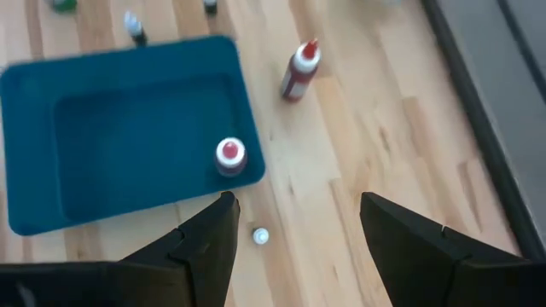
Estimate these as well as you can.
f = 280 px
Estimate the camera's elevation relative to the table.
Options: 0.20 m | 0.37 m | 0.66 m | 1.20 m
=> 0.37 m
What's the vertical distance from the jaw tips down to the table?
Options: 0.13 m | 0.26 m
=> 0.26 m
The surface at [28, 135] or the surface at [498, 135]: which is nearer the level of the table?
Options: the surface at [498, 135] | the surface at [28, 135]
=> the surface at [498, 135]
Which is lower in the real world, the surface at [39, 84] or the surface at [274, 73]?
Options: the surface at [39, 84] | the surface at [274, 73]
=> the surface at [274, 73]
